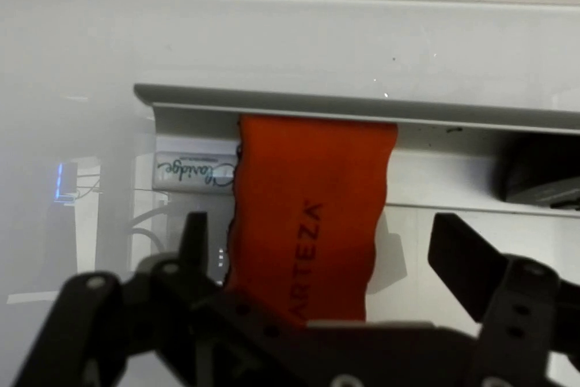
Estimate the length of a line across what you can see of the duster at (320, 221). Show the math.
True span ≈ 5.3 cm
Edges: (234, 214), (376, 227)
Apparent span = sqrt((376 - 234)^2 + (227 - 214)^2) = 143 px
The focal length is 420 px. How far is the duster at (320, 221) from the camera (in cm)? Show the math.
Distance from the camera = focal length * true span / apparent span = 420 * 5.3 / 143 = 15.6 cm
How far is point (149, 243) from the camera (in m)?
0.21
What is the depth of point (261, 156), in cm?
15.2
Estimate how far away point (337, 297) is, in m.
0.16
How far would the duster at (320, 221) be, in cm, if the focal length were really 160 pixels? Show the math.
Distance from the camera = focal length * true span / apparent span = 160 * 5.3 / 143 = 5.9 cm
